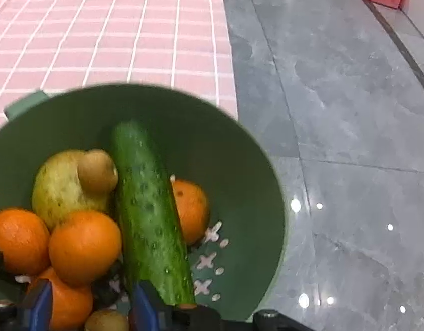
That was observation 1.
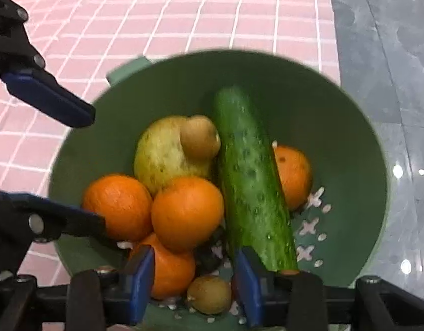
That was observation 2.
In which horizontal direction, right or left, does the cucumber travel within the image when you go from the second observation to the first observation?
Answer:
left
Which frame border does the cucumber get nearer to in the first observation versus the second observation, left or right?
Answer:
left
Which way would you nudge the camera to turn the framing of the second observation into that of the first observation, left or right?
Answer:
right
